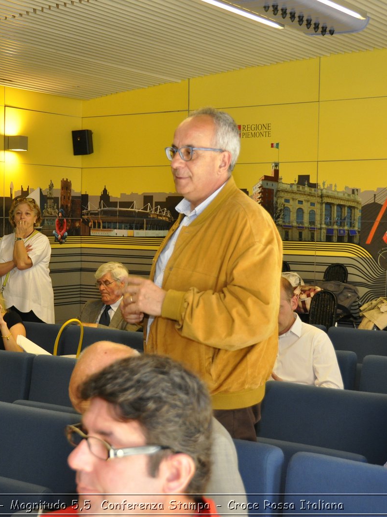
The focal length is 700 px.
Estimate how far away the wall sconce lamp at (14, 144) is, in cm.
971.9
